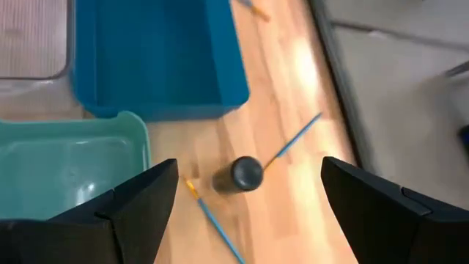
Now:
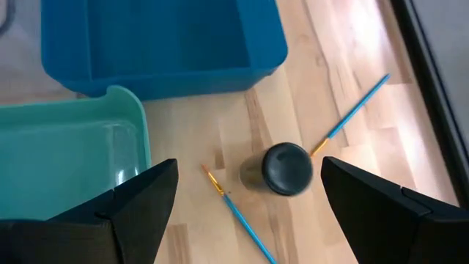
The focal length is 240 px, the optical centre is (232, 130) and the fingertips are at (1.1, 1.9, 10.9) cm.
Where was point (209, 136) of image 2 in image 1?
[188, 152]
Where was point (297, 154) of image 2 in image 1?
[256, 165]
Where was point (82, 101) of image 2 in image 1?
[96, 121]
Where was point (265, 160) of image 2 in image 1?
[233, 167]
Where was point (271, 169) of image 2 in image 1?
[237, 173]
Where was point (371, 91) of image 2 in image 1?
[308, 124]
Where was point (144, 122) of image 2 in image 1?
[147, 140]
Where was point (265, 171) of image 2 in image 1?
[233, 174]
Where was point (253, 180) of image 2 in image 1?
[222, 185]
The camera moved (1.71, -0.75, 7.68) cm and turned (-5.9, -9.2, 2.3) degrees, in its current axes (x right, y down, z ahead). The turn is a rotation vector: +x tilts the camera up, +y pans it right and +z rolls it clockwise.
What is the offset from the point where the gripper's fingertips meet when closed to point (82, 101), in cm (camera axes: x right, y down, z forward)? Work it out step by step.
Same point in image 1: (96, 121)
Lens distortion: small
Corrected for the turn = (96, 121) rotated by (5.9, 9.2, -2.3) degrees = (142, 102)
Disparity in x = 142 - 82 = 60 px
Pixels from centre = 142 - 232 = -90 px
Depth = (focal length × move right - pixels from centre × move ahead) / disparity = (240 × 1.71 - (-90) × 7.68) / 60 = (410.4 - (-691.2)) / 60 = 1101.6 / 60 = 18.4 cm
Right of the camera ≈ -11.7 cm
Down from the camera ≈ -2.2 cm
Offset = (right, down, depth) - fingertips = (-11.7, -2.2, 18.4) - (1.1, 1.9, 10.9) = (-12.8, -4.1, 7.5) cm
Between the fingers? no
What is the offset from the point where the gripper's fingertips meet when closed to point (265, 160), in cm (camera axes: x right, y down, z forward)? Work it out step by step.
Same point in image 1: (233, 167)
Lens distortion: small
Corrected for the turn = (233, 167) rotated by (5.9, 9.2, -2.3) degrees = (273, 141)
Disparity in y = 141 - 160 = -19 px
Pixels from centre = 141 - 130 = 11 px
Depth = (focal length × move down - pixels from centre × move ahead) / disparity = (240 × (-0.75) - 11 × 7.68) / (-19) = (-180 - 84.48) / (-19) = -264.48 / (-19) = 13.9 cm
Right of the camera = (x - centre x) × depth / focal length = (265 - 232) × 13.9 / 240 = 1.9 cm
Down from the camera = (y - centre y) × depth / focal length = (160 - 130) × 13.9 / 240 = 1.7 cm
Offset = (right, down, depth) - fingertips = (1.9, 1.7, 13.9) - (1.1, 1.9, 10.9) = (0.8, -0.2, 3.0) cm
Between the fingers? no
